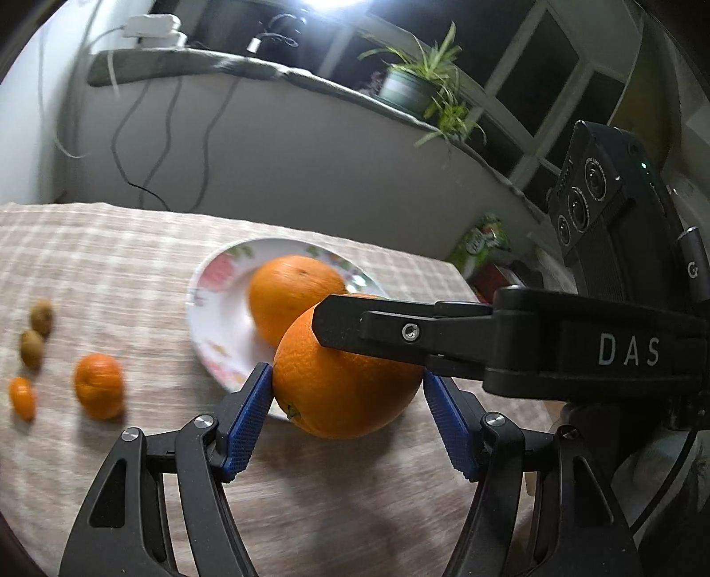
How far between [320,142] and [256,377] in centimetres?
55.0

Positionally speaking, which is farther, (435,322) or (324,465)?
(324,465)

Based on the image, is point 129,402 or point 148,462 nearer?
point 148,462

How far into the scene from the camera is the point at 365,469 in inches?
6.43

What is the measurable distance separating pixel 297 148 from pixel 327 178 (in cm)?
10.6

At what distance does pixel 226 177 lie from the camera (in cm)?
50.7

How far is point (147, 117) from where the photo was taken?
0.32m

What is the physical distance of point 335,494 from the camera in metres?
0.14

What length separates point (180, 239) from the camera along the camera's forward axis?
0.24 m

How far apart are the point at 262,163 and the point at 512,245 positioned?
1005mm

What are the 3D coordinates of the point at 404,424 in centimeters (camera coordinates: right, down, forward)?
(4.5, 10.7, 20.6)

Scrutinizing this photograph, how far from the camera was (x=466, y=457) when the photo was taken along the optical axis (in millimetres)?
64

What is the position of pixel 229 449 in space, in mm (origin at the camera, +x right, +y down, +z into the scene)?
(-34, 44, 64)

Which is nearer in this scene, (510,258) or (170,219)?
(170,219)

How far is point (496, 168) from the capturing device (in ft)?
5.32

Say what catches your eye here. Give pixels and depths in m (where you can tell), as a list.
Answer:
- mandarin (99,385)
- large orange (346,400): 0.093 m
- white flowered plate (209,311): 0.175 m

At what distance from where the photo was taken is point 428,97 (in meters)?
0.52

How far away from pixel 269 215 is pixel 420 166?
399 millimetres
